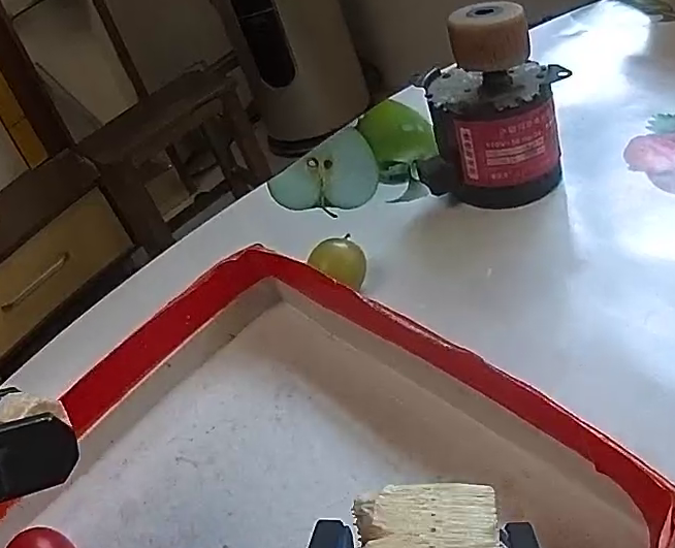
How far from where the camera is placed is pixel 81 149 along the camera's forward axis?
1484 mm

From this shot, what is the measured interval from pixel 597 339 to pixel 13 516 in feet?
0.810

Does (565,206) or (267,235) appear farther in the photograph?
(267,235)

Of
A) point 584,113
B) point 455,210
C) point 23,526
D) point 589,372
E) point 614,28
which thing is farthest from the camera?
point 614,28

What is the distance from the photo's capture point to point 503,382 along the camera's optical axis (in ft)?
0.589

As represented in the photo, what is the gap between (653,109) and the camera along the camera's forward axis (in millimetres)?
321

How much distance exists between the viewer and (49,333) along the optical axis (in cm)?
172.5

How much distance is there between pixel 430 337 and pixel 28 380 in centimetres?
19.6

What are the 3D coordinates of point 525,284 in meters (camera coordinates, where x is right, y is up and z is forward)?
(0.076, -0.003, 0.250)

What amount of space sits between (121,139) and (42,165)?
0.619 metres

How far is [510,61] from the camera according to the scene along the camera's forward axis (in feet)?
0.817

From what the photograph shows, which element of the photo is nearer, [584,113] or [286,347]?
[286,347]

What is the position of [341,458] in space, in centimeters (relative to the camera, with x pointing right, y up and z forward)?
(0.1, -6.2, 21.0)

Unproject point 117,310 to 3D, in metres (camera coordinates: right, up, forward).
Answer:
(-0.105, -0.014, 0.291)

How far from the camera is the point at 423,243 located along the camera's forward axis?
0.291 meters

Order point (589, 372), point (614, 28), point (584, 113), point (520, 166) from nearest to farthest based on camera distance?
point (589, 372) < point (520, 166) < point (584, 113) < point (614, 28)

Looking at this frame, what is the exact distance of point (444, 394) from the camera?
0.688 ft

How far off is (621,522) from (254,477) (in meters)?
0.125

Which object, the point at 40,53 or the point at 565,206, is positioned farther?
the point at 40,53

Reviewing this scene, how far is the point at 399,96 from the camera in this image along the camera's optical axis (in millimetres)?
345

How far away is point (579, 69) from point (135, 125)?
129.3 centimetres

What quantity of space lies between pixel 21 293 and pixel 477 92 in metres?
1.617

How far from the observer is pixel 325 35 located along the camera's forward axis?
1871mm
